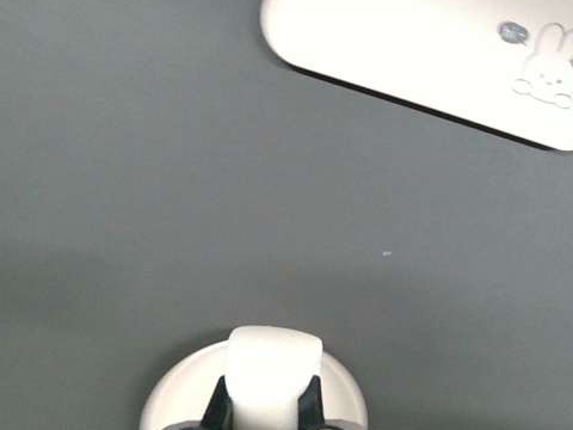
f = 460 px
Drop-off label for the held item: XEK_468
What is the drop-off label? XEK_468
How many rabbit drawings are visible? One
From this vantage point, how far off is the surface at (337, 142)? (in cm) The depth is 39.4 centimeters.
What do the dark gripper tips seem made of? Rubber or plastic
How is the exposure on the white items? The white items look overexposed, with little surface detail.
